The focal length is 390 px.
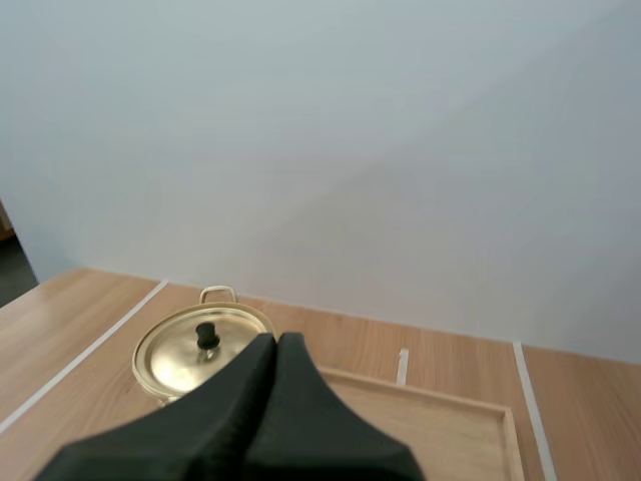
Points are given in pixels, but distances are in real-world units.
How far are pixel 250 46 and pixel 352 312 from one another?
41.5cm

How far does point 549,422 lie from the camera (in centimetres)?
46.6

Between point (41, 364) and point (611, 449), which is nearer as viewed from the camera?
point (611, 449)

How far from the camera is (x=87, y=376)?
1.740 feet

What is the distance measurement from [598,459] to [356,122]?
0.476m

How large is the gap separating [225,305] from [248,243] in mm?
122

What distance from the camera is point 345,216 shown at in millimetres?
563

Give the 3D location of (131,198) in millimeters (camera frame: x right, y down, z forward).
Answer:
(-324, -75, 654)

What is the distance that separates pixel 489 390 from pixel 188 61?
0.592m

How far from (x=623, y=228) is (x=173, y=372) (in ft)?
1.849

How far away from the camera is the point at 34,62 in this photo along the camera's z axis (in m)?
0.580

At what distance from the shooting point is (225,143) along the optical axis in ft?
1.836

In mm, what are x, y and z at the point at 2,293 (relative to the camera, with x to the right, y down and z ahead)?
(-1571, 243, 1888)

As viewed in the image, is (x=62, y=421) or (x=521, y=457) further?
(x=62, y=421)

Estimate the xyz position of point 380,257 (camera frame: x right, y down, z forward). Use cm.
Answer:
(8.3, 2.0, 57.9)

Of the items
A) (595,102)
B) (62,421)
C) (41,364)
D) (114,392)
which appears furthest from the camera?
(41,364)

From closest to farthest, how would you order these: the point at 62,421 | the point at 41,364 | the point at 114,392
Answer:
the point at 62,421 → the point at 114,392 → the point at 41,364

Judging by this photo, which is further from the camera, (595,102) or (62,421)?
(62,421)

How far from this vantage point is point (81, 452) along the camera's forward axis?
4.6 cm

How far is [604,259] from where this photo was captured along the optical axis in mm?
495

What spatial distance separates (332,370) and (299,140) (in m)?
0.310

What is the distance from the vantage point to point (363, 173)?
52.6 cm

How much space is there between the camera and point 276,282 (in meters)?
0.654
